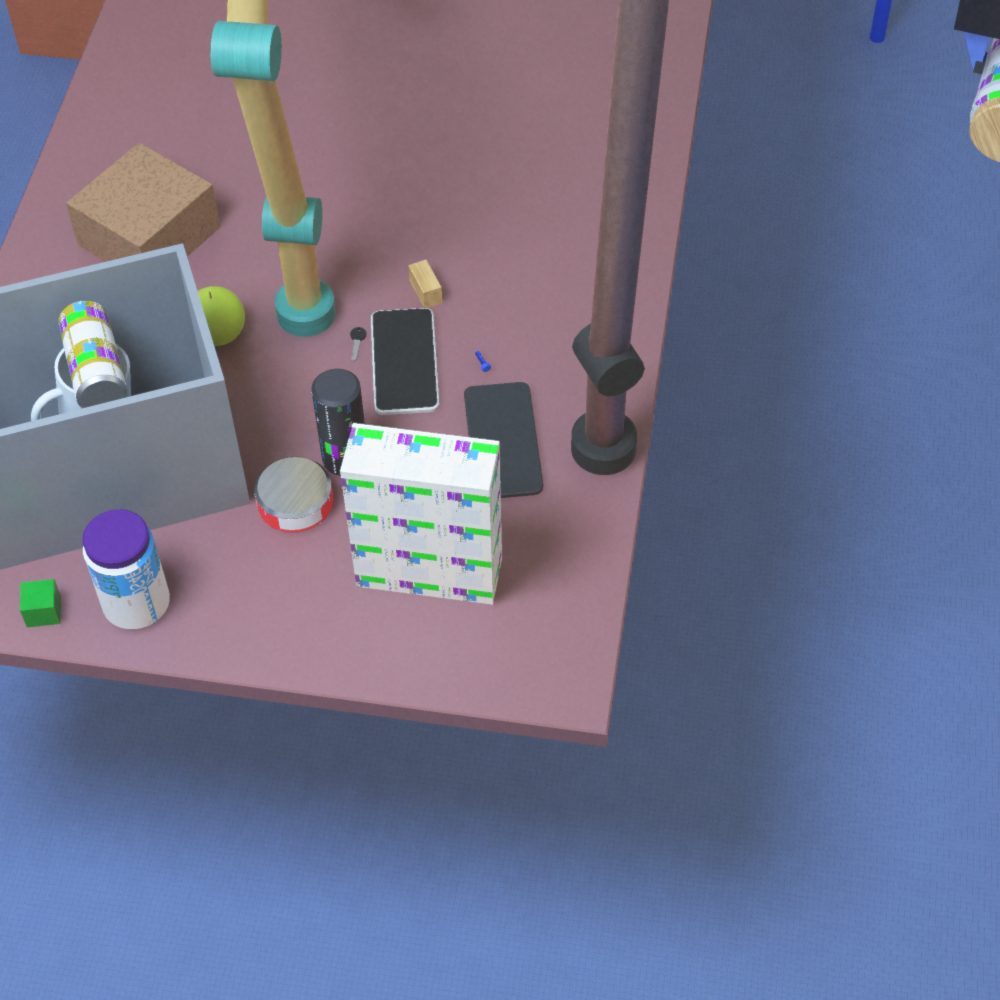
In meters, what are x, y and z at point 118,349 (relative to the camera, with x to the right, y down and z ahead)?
(-0.416, -0.164, 2.073)

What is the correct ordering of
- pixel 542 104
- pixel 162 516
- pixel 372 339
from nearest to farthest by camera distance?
pixel 162 516 < pixel 372 339 < pixel 542 104

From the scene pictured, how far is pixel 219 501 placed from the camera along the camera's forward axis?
2.104 m

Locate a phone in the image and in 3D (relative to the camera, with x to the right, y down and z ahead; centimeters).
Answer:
[404,361], at (-11.2, -16.3, 223.1)

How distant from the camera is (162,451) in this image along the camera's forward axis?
2.005m

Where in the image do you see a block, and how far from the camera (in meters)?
(425, 284), 2.272 meters

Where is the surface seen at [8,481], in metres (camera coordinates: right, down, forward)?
(-0.509, -0.019, 1.966)

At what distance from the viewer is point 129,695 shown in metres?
2.733

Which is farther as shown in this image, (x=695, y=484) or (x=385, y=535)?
(x=695, y=484)

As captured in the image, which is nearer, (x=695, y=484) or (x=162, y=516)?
(x=162, y=516)

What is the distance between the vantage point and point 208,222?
2343 mm

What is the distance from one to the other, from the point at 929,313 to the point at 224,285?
132.4 cm

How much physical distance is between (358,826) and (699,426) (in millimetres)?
855

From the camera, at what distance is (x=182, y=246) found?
2.054m

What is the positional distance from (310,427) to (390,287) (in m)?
0.230

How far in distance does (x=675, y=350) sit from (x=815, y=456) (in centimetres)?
30.0

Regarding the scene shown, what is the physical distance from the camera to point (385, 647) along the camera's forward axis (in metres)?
2.015

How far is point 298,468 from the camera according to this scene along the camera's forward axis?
210.9 centimetres

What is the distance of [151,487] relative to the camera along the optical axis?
2.047 m
